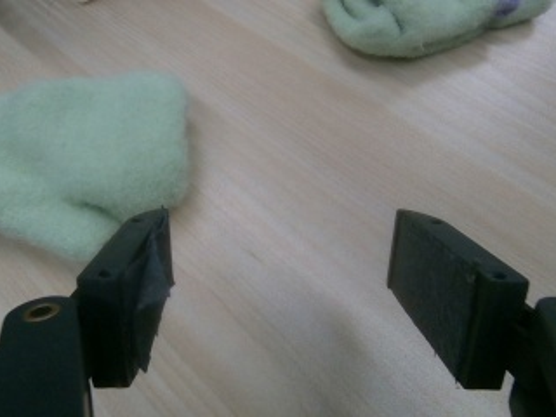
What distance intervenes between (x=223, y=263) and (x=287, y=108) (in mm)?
83

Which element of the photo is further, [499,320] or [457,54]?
[457,54]

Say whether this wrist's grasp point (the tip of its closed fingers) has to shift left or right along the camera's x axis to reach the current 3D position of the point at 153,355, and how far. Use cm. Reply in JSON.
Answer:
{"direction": "left", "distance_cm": 4.2}

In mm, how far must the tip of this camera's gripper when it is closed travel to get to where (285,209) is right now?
43

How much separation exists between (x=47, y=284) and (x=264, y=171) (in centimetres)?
9.7

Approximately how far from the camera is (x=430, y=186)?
16.4cm

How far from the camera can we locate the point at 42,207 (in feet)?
0.429

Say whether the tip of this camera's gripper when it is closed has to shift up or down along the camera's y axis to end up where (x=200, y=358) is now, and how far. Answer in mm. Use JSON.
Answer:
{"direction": "down", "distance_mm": 44}

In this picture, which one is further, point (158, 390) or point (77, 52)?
point (77, 52)

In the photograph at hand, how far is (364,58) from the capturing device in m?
0.200

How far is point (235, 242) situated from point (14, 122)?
0.099 meters

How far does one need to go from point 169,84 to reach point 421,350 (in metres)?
0.142

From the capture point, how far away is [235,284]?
13.9 centimetres

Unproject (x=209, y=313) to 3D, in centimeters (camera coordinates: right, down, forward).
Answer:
(-2.5, 3.8, 13.3)

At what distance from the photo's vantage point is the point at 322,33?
0.209 meters

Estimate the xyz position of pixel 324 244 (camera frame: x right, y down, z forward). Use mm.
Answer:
(17, 14, 149)

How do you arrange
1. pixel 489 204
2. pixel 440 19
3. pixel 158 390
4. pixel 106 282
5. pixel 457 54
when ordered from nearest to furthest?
pixel 106 282, pixel 158 390, pixel 489 204, pixel 440 19, pixel 457 54

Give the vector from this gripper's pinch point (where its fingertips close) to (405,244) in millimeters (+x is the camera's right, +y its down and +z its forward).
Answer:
(32, 2, -18)

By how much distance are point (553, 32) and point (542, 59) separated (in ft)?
0.081

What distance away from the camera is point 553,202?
16.2cm

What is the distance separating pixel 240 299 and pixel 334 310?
34 mm

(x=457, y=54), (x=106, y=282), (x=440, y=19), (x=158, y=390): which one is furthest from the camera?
(x=457, y=54)

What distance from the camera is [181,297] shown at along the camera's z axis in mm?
136

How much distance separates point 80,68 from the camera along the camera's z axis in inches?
7.50

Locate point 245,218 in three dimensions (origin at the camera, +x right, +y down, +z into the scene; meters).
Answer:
(-0.013, 0.004, 0.153)

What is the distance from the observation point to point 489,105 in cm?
18.7
